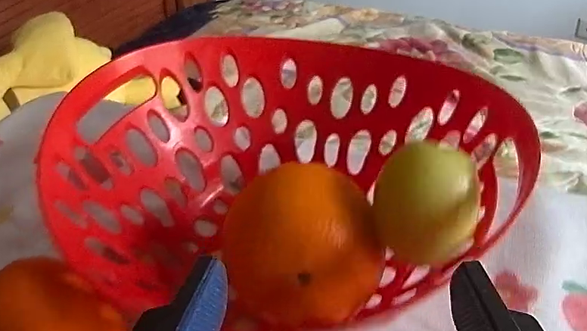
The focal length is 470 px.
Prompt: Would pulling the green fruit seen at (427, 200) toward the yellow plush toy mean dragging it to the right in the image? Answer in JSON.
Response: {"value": "no"}

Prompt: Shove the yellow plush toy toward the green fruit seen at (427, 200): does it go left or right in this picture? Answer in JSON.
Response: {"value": "right"}

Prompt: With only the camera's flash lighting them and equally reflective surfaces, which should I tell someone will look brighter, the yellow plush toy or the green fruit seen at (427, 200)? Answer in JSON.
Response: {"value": "the green fruit"}

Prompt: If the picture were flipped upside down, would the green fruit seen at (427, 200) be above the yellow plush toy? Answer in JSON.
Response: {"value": "yes"}

